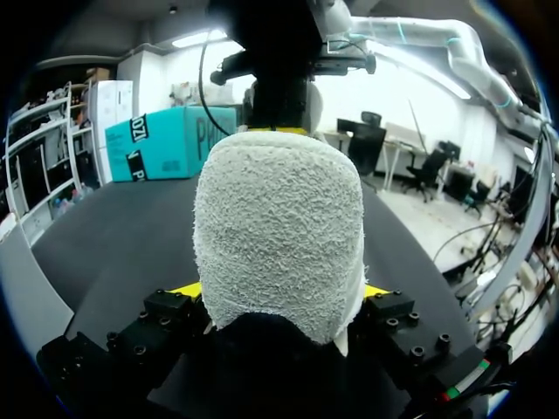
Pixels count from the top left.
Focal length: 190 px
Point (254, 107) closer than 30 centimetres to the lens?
Yes
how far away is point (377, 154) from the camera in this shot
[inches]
Roughly 79.1 inches
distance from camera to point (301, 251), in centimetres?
Roughly 6.0 centimetres
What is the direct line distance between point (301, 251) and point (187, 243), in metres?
Roughly 0.160 metres
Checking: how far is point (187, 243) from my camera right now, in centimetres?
Roughly 17.7 centimetres
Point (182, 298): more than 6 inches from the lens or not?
No
